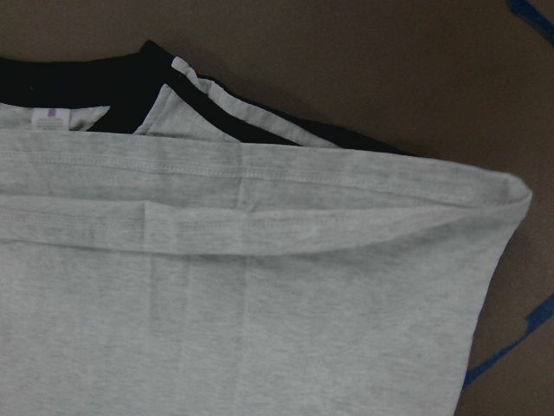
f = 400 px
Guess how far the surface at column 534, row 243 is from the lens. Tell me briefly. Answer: 239 millimeters from the camera.
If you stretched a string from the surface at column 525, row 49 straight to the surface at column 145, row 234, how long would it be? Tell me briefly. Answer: Roughly 251 millimeters in a straight line.
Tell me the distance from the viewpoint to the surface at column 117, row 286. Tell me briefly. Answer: About 271 millimeters from the camera.
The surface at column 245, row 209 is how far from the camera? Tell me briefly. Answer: I'd say 251 millimeters.
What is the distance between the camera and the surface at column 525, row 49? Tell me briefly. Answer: The camera is 223 millimeters from the surface at column 525, row 49.
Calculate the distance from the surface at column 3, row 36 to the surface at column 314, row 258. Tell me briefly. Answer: ~249 millimeters
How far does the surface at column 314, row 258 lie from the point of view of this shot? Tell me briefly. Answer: Looks like 251 millimeters.
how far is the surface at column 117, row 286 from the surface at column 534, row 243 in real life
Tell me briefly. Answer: The distance is about 266 millimeters.
